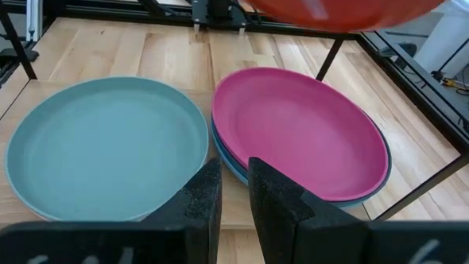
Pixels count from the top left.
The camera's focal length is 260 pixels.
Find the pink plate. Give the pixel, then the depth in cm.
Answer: (298, 133), 32.2 cm
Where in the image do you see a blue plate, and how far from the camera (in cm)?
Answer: (234, 168), 26.2 cm
